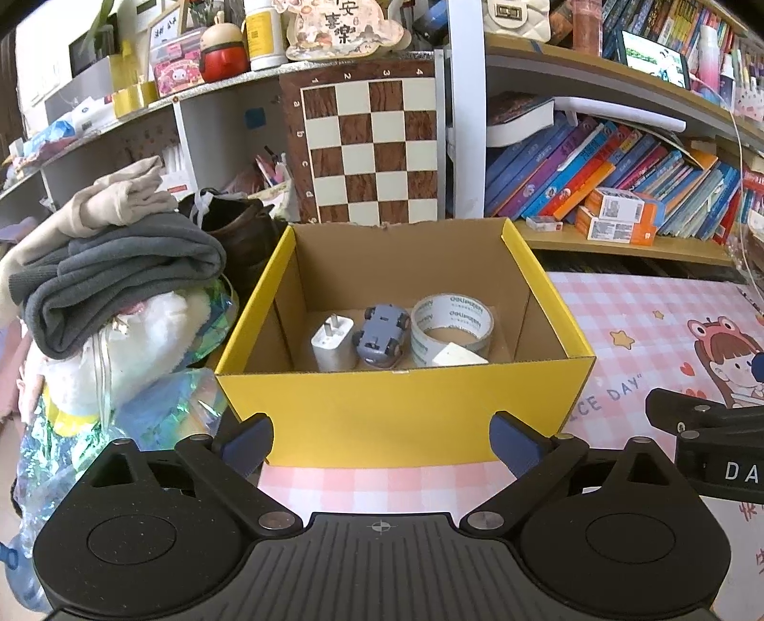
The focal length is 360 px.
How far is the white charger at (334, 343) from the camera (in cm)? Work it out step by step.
Physical span ≈ 3.9 cm
Endpoints: (311, 345), (352, 342)
Span in pixels = √((352 - 311)² + (345 - 342)²) = 41 px
Distance from the camera = focal length · physical span / span in pixels = 360 · 3.9 / 41 = 34.2 cm
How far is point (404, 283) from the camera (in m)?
0.406
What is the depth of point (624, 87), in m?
0.394
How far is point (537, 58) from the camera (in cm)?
35.6
